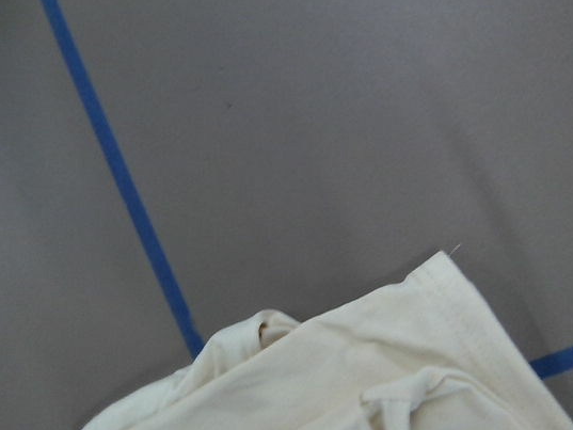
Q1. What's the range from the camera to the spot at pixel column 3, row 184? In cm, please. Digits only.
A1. 29.8

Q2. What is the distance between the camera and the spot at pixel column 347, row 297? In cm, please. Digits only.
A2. 25.4

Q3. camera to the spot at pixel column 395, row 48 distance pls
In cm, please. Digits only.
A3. 25.1

